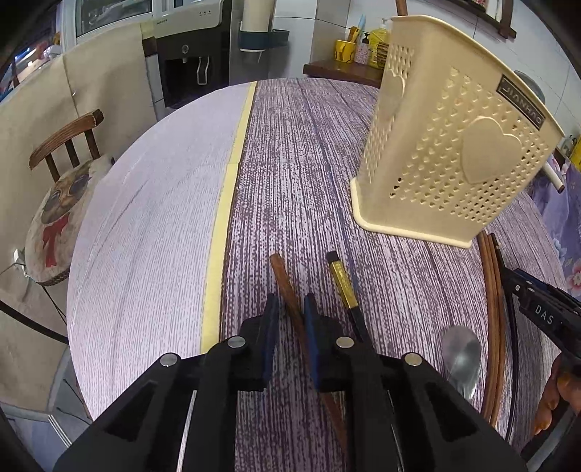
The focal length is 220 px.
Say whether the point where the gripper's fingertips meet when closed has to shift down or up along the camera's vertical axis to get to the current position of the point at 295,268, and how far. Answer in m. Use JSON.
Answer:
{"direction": "up", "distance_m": 0.019}

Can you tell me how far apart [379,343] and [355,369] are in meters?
0.073

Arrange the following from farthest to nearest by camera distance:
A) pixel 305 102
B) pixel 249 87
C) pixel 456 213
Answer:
pixel 249 87 > pixel 305 102 > pixel 456 213

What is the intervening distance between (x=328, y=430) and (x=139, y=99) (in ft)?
3.133

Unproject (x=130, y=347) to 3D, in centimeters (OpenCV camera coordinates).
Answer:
(-10.0, 6.5, 10.1)

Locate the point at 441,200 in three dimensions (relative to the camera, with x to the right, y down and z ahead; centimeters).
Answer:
(10.9, -3.2, 13.2)

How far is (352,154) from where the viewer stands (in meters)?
0.225

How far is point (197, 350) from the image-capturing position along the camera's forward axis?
109 mm

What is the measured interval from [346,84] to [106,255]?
0.548 m

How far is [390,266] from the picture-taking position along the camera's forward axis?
15.2cm

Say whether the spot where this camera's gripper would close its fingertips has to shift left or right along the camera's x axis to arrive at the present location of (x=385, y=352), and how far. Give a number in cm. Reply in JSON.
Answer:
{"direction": "right", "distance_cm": 5.9}

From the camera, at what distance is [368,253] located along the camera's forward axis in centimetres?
15.6

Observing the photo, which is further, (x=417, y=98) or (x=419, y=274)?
(x=419, y=274)

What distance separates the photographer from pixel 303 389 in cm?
10.3

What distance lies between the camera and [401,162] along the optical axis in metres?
0.115

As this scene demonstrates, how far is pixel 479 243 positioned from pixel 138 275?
31.0 centimetres

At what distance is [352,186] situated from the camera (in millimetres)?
191

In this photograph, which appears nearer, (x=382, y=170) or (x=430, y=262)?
(x=382, y=170)

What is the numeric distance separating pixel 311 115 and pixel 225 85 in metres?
0.466

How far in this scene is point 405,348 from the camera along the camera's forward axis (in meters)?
0.118

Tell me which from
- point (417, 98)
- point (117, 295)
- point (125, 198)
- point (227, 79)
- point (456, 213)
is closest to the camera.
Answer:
point (417, 98)

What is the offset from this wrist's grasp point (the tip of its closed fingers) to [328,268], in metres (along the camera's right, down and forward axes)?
(0.025, -0.018, 0.016)

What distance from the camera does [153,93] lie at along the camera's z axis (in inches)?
22.82

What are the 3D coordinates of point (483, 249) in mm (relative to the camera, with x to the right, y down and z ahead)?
(198, 6, 166)

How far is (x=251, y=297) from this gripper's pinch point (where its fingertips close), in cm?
2.4

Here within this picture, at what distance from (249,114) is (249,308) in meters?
0.259

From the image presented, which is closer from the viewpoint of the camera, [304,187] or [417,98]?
[417,98]
